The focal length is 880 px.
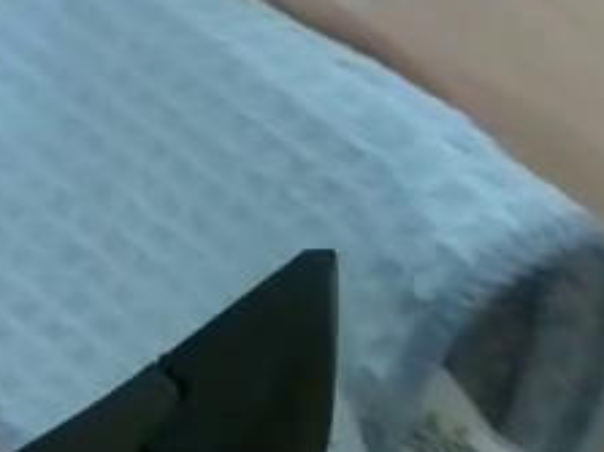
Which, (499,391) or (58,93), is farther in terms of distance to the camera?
(58,93)

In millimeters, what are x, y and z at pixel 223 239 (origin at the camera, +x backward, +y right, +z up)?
(-150, -12, -2)

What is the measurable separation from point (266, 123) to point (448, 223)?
41mm

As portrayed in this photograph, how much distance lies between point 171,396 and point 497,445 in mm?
71

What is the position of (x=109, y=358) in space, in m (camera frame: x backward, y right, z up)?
(-0.163, -0.033, -0.023)

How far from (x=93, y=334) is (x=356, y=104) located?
66mm

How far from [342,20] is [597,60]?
5.4cm

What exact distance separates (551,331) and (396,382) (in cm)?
2.5

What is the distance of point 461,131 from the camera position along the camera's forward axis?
0.128 metres

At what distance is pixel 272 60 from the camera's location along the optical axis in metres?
0.147

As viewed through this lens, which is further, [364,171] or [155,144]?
[155,144]

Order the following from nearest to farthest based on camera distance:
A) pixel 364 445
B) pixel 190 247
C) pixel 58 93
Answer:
pixel 364 445 → pixel 190 247 → pixel 58 93

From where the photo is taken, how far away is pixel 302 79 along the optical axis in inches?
5.62

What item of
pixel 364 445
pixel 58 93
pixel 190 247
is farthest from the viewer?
pixel 58 93

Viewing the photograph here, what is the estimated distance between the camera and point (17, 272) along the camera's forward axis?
17.8cm

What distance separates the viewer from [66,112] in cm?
17.6

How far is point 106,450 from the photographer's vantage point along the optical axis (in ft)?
0.209

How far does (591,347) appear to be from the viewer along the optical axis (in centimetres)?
12.7

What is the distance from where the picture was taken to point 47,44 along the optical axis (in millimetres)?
181

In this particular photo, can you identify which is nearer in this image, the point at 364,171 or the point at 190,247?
the point at 364,171

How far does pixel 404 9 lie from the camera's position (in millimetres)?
162

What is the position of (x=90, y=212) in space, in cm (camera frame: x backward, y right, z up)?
(-16.9, -3.8, 0.3)

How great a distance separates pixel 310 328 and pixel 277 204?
56 mm
